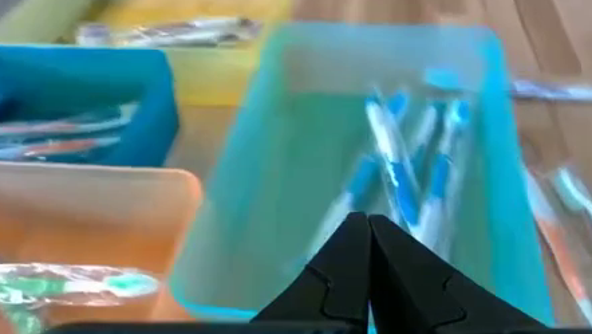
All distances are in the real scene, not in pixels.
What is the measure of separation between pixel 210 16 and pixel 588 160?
42.7 centimetres

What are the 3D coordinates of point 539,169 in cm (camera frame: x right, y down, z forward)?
(19.1, 0.2, 32.7)

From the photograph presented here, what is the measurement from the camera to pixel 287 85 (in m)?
0.402

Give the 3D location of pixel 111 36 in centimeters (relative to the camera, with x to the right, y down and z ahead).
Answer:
(-20.1, -14.3, 48.8)

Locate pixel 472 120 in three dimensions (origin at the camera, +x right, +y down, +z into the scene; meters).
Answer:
(0.152, -0.040, 0.364)

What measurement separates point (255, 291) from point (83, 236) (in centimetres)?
14.1

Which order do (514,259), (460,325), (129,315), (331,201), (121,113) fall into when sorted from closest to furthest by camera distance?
(460,325)
(514,259)
(129,315)
(331,201)
(121,113)

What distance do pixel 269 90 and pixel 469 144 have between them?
0.560 feet

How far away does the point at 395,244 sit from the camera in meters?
0.085

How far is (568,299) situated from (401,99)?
0.197 m

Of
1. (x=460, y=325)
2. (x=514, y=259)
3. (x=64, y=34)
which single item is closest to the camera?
(x=460, y=325)

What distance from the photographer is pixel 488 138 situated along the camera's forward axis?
1.093ft

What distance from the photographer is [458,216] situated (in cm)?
30.7

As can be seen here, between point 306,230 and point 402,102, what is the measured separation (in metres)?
0.140

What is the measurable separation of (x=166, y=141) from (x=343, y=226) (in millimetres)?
306

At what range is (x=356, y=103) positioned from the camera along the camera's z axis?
0.398m

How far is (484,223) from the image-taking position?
29.9 cm

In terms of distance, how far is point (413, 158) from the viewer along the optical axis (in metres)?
0.334

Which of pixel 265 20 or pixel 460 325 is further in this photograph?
pixel 265 20

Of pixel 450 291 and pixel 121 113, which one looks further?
pixel 121 113

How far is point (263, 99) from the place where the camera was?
13.67 inches

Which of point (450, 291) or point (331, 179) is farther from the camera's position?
point (331, 179)

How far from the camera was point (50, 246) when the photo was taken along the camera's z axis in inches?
12.95
